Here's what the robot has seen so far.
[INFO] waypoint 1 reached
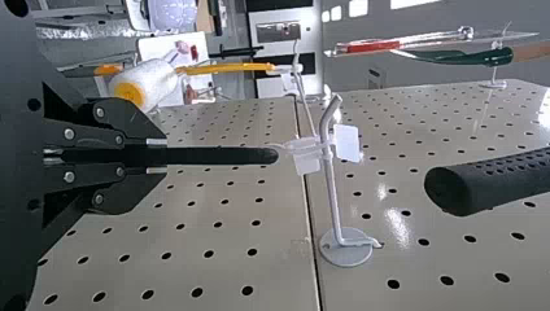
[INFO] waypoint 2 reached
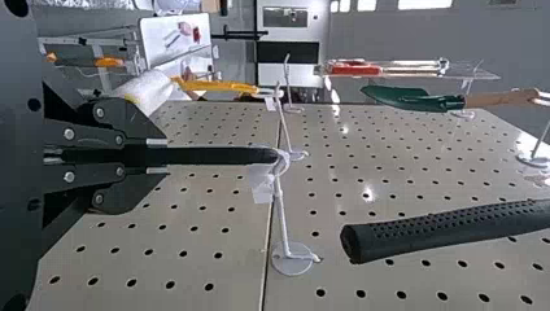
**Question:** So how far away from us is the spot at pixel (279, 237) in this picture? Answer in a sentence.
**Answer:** The distance between the camera and the spot at pixel (279, 237) comes out to 0.254 m.

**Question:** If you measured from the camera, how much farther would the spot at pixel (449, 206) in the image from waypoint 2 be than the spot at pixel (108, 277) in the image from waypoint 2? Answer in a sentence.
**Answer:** The distance from the camera to the spot at pixel (449, 206) in the image from waypoint 2 minus the distance to the spot at pixel (108, 277) in the image from waypoint 2 comes out to 0.078 m.

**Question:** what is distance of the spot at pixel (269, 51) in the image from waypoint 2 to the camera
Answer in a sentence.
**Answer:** From where the picture was taken, the spot at pixel (269, 51) in the image from waypoint 2 is about 5.277 m away.

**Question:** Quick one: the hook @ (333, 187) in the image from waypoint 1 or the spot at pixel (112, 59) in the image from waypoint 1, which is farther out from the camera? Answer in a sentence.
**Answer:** Measured from the camera, the farther of the spot at pixel (112, 59) in the image from waypoint 1 and the hook @ (333, 187) in the image from waypoint 1 is the spot at pixel (112, 59) in the image from waypoint 1.

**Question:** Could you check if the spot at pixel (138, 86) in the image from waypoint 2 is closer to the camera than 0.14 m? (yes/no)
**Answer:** No.

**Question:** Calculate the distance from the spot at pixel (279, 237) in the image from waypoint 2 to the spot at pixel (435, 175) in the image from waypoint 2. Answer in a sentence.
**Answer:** The vector from the spot at pixel (279, 237) in the image from waypoint 2 to the spot at pixel (435, 175) in the image from waypoint 2 has a length of 0.215 m.

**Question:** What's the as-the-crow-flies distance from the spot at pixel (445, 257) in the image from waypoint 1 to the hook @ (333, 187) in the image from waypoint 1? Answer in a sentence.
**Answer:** The straight-line distance between the spot at pixel (445, 257) in the image from waypoint 1 and the hook @ (333, 187) in the image from waypoint 1 is 0.084 m.

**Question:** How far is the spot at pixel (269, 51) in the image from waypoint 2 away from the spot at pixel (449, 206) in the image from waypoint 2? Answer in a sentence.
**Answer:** A string stretched from the spot at pixel (269, 51) in the image from waypoint 2 to the spot at pixel (449, 206) in the image from waypoint 2 would measure 5.381 m.

